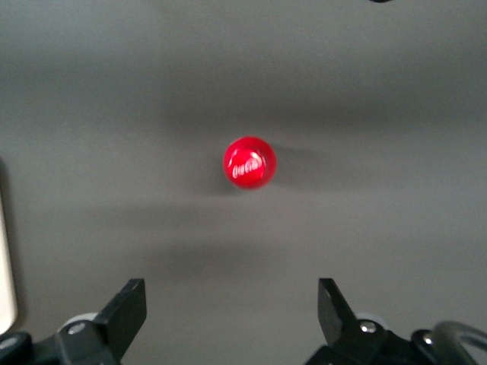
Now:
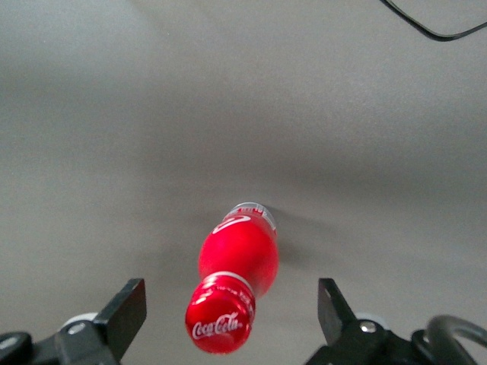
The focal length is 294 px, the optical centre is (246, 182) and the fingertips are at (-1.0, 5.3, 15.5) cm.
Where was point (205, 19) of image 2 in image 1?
[199, 2]
